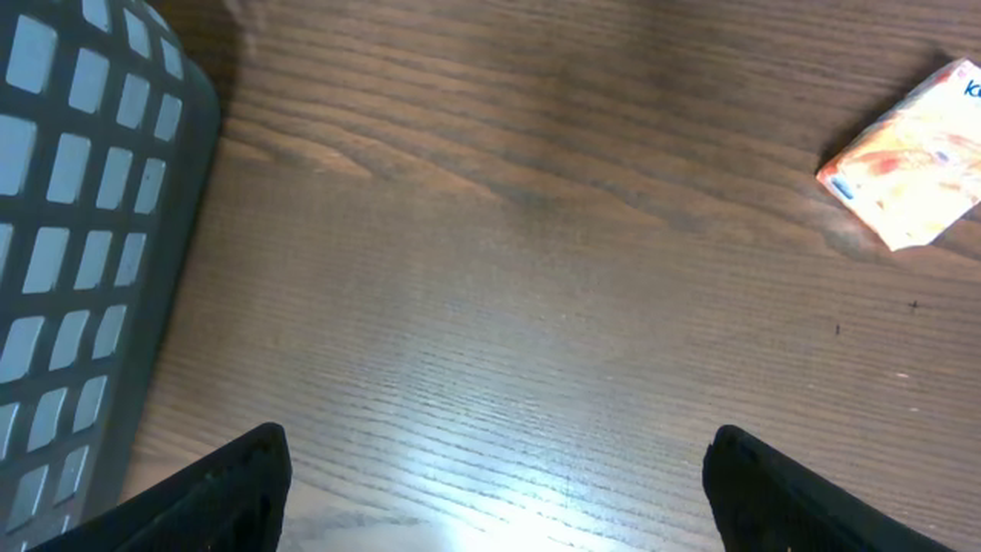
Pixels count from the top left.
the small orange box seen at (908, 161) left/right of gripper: right
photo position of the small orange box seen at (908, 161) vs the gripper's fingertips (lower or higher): higher
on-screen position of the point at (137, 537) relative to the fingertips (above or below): below
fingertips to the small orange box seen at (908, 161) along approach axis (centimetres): 15.7
